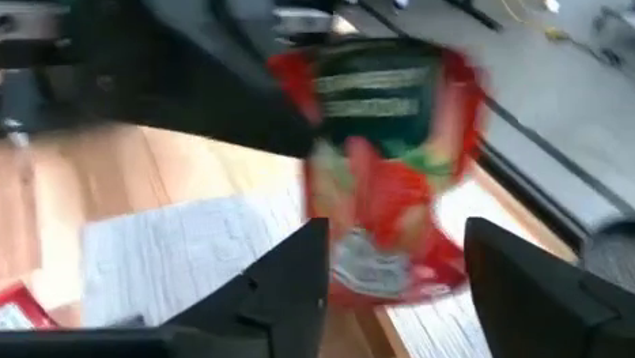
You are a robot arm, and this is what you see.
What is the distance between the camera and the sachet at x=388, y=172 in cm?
About 10.9 cm from the camera.
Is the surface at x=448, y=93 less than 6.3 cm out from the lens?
No
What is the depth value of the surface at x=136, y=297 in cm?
That's 33.7 cm.
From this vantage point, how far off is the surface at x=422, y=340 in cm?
The camera is 31.8 cm from the surface at x=422, y=340.
